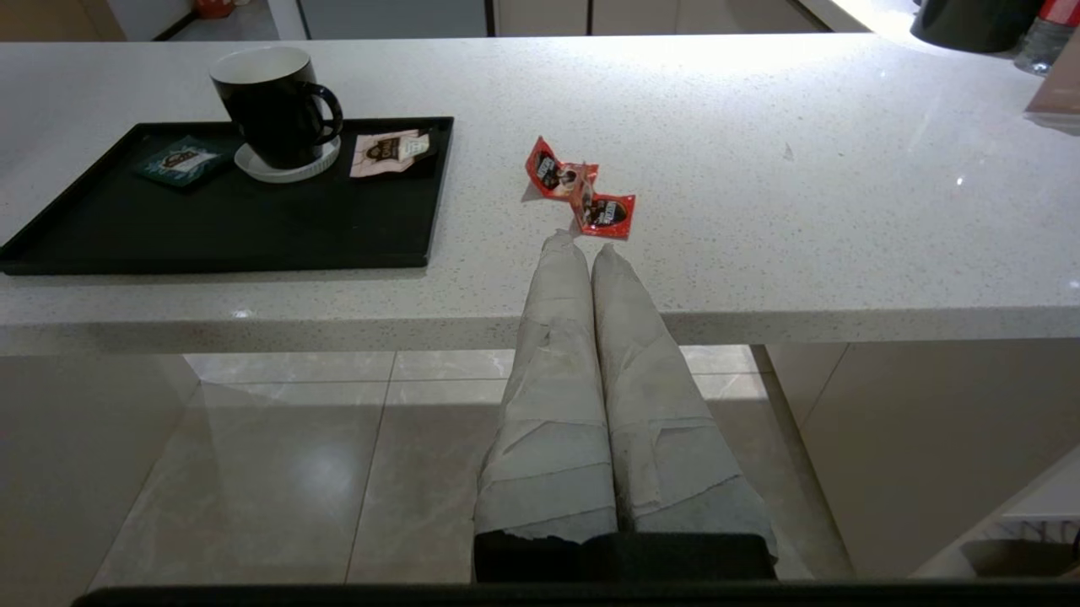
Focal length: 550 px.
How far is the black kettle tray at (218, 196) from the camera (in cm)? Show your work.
Physical size ≈ 33.9 cm
Edges: (54, 200), (440, 192)
Size in the image = √((440 − 54)² + (200 − 192)²) = 386 px
Distance from the camera = focal length × physical size ÷ size in the image = 550 × 33.9 ÷ 386 = 48.3 cm
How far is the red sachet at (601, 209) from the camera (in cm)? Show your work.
Physical size ≈ 5.5 cm
Edges: (570, 204), (632, 214)
Size in the image = √((632 − 570)² + (214 − 204)²) = 63 px
Distance from the camera = focal length × physical size ÷ size in the image = 550 × 5.5 ÷ 63 = 48.0 cm
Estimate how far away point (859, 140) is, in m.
0.577
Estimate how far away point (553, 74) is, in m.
0.686
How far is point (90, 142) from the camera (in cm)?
55.9
